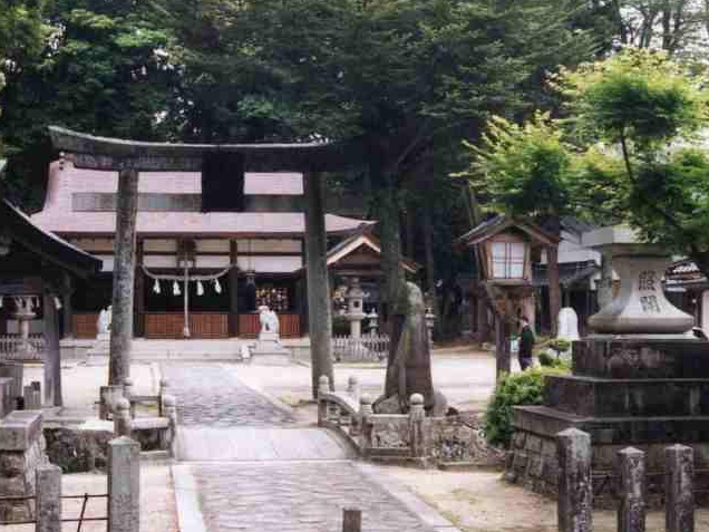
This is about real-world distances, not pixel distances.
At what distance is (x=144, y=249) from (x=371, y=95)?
44.1ft

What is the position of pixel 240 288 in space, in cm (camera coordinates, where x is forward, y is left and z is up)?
(4100, 494, -96)

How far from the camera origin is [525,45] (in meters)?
31.3

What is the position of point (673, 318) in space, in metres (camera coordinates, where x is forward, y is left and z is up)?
(10.84, -3.50, -0.58)

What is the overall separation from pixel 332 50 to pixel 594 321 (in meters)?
21.1

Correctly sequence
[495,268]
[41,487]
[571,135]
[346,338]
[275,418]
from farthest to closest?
[346,338] → [495,268] → [275,418] → [571,135] → [41,487]

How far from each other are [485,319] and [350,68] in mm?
15891

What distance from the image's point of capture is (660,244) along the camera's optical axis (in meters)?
10.5

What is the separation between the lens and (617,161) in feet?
34.2

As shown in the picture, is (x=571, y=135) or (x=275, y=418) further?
(x=275, y=418)

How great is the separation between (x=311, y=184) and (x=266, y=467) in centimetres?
792

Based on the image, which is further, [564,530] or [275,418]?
[275,418]

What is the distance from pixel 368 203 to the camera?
4199cm

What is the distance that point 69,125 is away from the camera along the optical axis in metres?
41.3

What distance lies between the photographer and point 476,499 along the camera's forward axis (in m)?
10.7

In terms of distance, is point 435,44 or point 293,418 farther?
point 435,44

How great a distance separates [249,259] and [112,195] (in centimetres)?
636

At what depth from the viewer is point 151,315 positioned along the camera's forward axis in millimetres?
39892

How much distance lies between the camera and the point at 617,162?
10.4 m

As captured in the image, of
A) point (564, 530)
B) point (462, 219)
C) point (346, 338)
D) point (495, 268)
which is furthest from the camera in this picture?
point (462, 219)

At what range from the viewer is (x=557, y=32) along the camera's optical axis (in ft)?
106

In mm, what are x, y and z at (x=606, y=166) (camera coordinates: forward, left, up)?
(10363, -2644, 1039)

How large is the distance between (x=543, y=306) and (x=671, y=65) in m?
37.6
